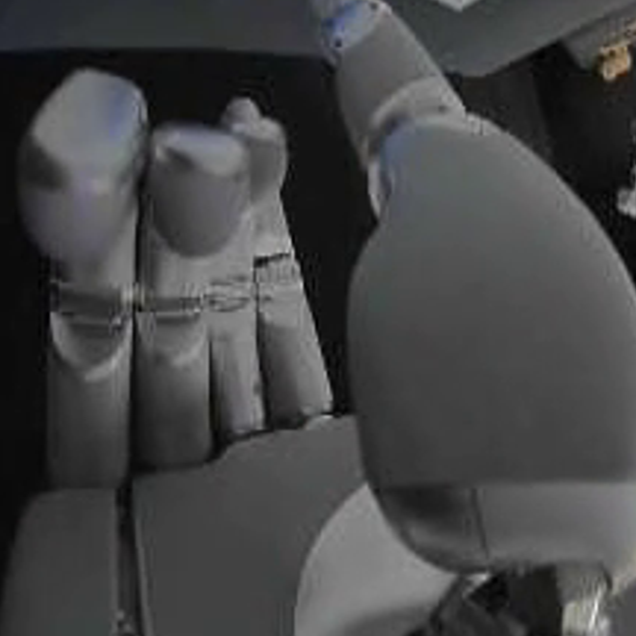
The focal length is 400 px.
Need to know the nearer one: pixel column 272, row 27 or pixel column 172, row 27. Pixel column 172, row 27 is closest.
Check whether the distance from the camera to pixel column 204, row 10 exceeds 100 millimeters. Write 1 for yes and 0 for no. 1
how far away is pixel column 113, row 16 from the camera in this shot
Give it in millimeters. Somewhere near 176 millimeters.
How much is the distance from pixel column 172, row 27 to pixel column 272, row 27? Give it in millimeters. roughly 82 millimeters
